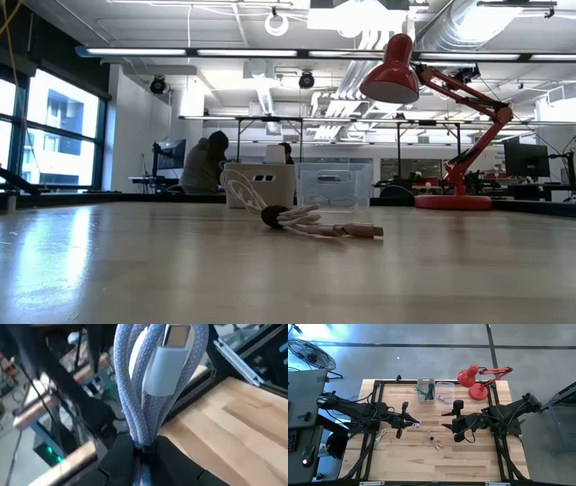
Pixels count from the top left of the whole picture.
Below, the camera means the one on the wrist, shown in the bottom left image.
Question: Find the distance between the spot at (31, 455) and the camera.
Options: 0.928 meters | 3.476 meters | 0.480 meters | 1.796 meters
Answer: 3.476 meters

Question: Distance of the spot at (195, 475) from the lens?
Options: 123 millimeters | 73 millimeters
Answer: 73 millimeters

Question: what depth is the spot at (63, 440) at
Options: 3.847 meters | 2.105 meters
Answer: 2.105 meters

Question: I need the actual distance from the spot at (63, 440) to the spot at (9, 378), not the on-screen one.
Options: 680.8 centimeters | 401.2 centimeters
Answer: 401.2 centimeters

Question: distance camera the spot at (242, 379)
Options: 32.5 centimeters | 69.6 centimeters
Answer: 69.6 centimeters

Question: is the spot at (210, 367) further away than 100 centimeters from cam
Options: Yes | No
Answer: No

